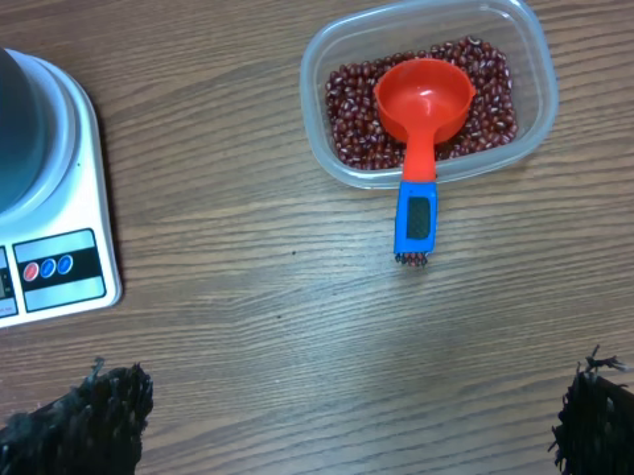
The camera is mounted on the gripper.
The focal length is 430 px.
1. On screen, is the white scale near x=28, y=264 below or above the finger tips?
Above
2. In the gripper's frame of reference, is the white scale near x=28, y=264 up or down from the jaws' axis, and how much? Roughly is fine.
Down 0.09m
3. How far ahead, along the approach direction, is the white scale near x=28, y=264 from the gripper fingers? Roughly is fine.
0.22m
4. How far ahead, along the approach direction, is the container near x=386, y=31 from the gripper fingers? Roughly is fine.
0.25m
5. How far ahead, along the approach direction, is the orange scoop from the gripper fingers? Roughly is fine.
0.26m
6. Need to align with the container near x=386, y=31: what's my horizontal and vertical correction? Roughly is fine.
Right 0.02m and up 0.08m
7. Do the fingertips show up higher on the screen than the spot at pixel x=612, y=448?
Yes
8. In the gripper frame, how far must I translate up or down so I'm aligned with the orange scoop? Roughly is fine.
Up 0.04m
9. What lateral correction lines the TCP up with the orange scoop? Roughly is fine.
Right 0.05m
